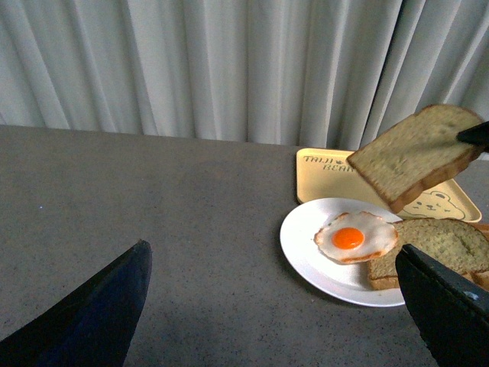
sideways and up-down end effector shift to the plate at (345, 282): Right 119 millimetres / down 226 millimetres
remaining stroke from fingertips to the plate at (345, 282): 194 millimetres
